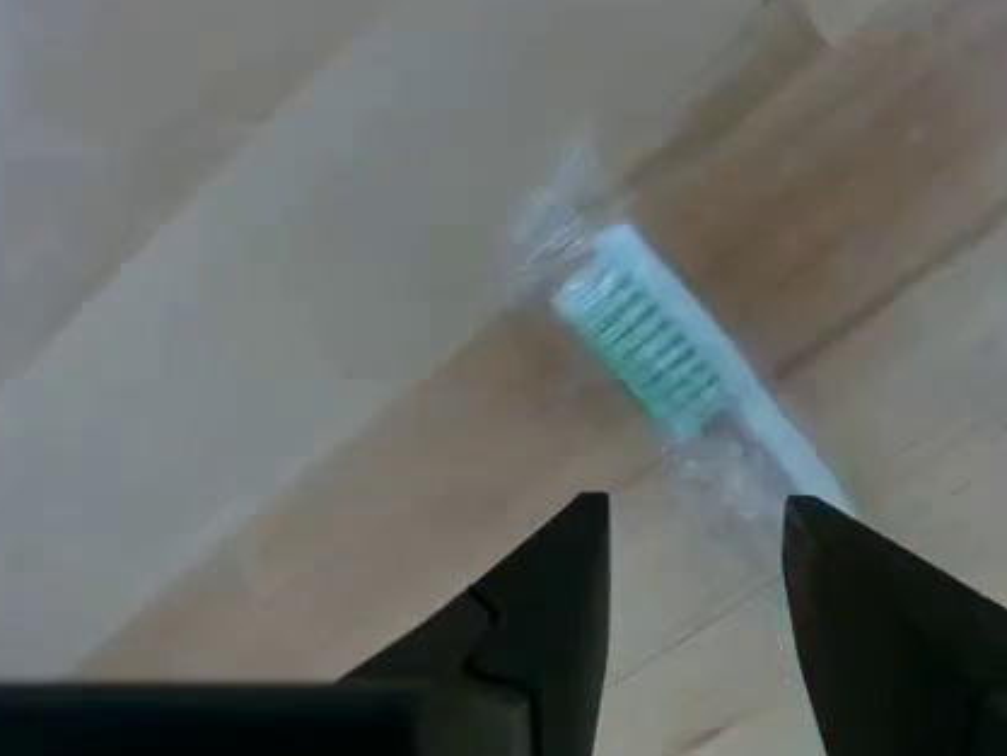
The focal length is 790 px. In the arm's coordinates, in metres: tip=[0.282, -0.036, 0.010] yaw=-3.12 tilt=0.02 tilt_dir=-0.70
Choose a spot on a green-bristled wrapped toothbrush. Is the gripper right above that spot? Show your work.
Green-bristled wrapped toothbrush: pixel (660, 365)
Going straight down, the gripper lands at: (689, 462)
Gap right in the image ≈ -0.005 m
Gap up in the image ≈ 0.017 m
Image right, in the arm's axes = (cos(yaw), sin(yaw)) = (cos(-3.12), sin(-3.12)) = (-1.000, -0.022)
Image up, in the arm's axes = (-sin(yaw), cos(yaw)) = (0.022, -1.000)
Move = gap right * image right + gap up * image up = -0.005 * (-1.000, -0.022) + 0.017 * (0.022, -1.000) = (0.005, -0.017) m
Target = tip + move = (0.282, -0.036) + (0.005, -0.017) = (0.287, -0.053) m
Length of the move = sqrt(0.005^2 + (-0.017)^2) = 0.018 m
Lined up (within 0.02 m)? 0.018 < 0.02, so yes
